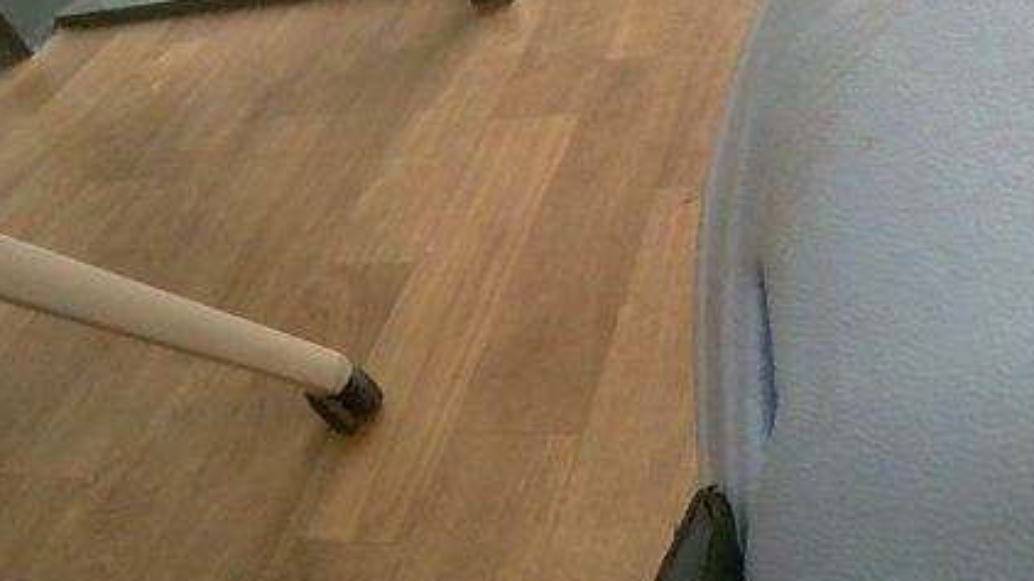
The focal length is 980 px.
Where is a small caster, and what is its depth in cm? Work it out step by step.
Location: (346, 408)
Endpoints: (324, 419), (367, 376)
Apparent size = sqrt((367 - 324)**2 + (419 - 376)**2) = 61 px
Real size ~ 4.9 cm
Depth = focal length * real size / apparent size = 980 * 4.9 / 61 = 78.7 cm
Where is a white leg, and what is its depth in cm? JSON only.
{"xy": [253, 351], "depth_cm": 72.6}
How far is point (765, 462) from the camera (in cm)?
7.8
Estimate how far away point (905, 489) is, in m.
0.07
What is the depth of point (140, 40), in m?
1.50
